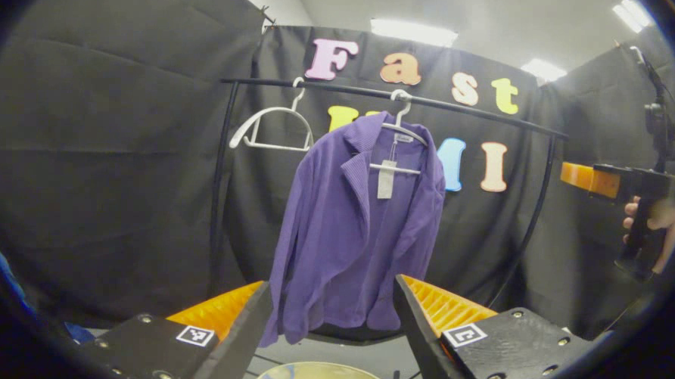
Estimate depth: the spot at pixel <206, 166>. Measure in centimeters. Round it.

110 cm

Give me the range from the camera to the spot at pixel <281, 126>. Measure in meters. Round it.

1.22 m

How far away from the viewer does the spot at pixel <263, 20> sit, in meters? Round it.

1.20 m

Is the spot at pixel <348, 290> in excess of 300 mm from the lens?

yep

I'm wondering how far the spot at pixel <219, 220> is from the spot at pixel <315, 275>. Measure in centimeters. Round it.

96 cm

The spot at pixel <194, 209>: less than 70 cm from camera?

nope

